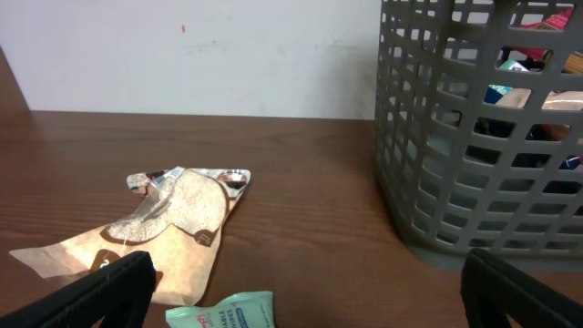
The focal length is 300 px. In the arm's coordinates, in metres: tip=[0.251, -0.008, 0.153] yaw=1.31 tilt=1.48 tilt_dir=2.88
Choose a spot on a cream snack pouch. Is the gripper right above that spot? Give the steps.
Cream snack pouch: at (170, 228)
Going straight down, the gripper lands: below the picture
Offset right in the picture ~ -0.126 m
Offset up in the picture ~ 0.164 m
Picture right, in the arm's axes = (cos(yaw), sin(yaw)) = (cos(1.31), sin(1.31)) = (0.258, 0.966)
Picture up, in the arm's axes = (-sin(yaw), cos(yaw)) = (-0.966, 0.258)
Move = offset right * picture right + offset up * picture up = -0.126 * (0.258, 0.966) + 0.164 * (-0.966, 0.258) = (-0.191, -0.079) m
Target = tip + move = (0.251, -0.008) + (-0.191, -0.079) = (0.060, -0.087) m
Distance to move = sqrt((-0.191)**2 + (-0.079)**2) = 0.207 m
Lined up (within 0.02 m)? 0.207 >= 0.02, so no
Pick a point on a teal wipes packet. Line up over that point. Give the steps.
Teal wipes packet: at (243, 311)
Going straight down, the gripper lands: below the picture
Offset right in the picture ~ -0.034 m
Offset up in the picture ~ 0.070 m
Picture right, in the arm's axes = (cos(yaw), sin(yaw)) = (cos(1.31), sin(1.31)) = (0.258, 0.966)
Picture up, in the arm's axes = (-sin(yaw), cos(yaw)) = (-0.966, 0.258)
Move = offset right * picture right + offset up * picture up = -0.034 * (0.258, 0.966) + 0.070 * (-0.966, 0.258) = (-0.076, -0.015) m
Target = tip + move = (0.251, -0.008) + (-0.076, -0.015) = (0.175, -0.023) m
Distance to move = sqrt((-0.076)**2 + (-0.015)**2) = 0.077 m
Lined up to begin with (within 0.02 m)? 0.077 >= 0.02, so no
